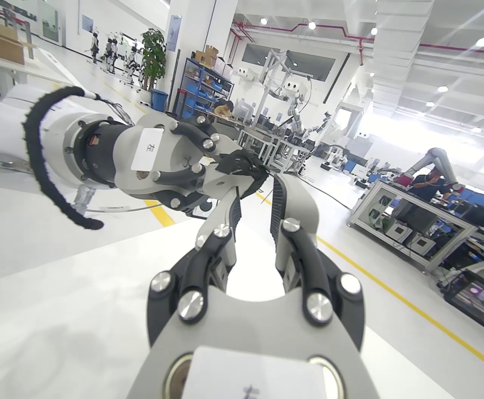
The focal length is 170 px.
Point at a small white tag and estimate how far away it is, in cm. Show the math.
Position in the image: (148, 144)
Edge pixels: (137, 146), (157, 152)
Size in the image = √((157 − 137)² + (152 − 146)²) = 21 px
Real size ≈ 1.8 cm
Depth = focal length × real size ÷ size in the image = 170 × 1.8 ÷ 21 = 14.6 cm
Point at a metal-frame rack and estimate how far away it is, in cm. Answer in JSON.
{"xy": [202, 86], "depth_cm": 472.1}
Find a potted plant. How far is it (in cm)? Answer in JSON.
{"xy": [153, 40], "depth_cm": 427.9}
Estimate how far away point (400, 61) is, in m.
4.078
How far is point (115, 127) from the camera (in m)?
0.145
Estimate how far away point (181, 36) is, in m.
4.261
